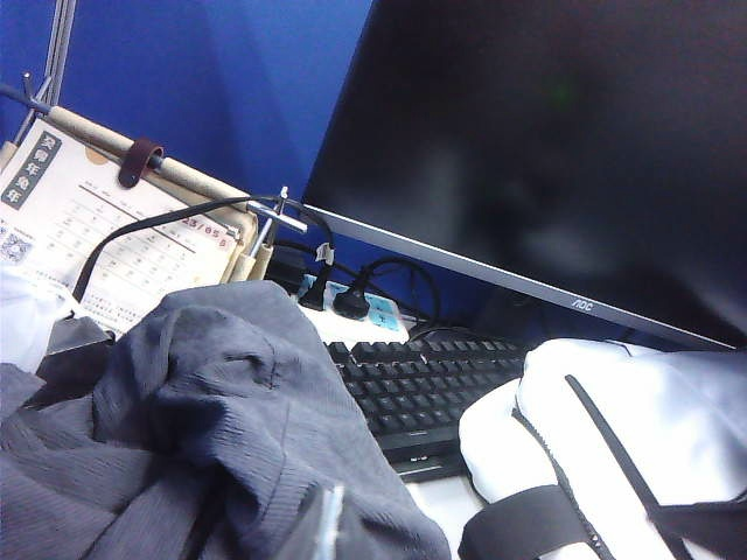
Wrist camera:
<question>gripper has to go right for the desk calendar? True or false?</question>
<answer>False</answer>
<question>Relative to my fingertips, how far to the side is the black keyboard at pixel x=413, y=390, in centimeters?</question>
<answer>3cm right</answer>
<question>fingertips to the black keyboard, forward component along the tool axis only, in centimeters?</question>
<answer>30cm</answer>
<question>After a 70cm push forward along its pointing axis, is the end effector still shy of the desk calendar? True or false?</question>
<answer>False</answer>
